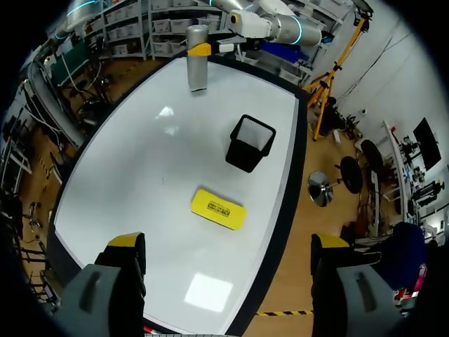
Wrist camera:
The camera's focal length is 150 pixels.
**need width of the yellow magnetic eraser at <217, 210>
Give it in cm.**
About 4.8 centimeters across.

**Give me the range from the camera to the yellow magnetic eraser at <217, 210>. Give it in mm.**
I'd estimate 283 millimeters.

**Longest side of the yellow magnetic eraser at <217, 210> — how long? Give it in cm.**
10.9 centimeters or so.

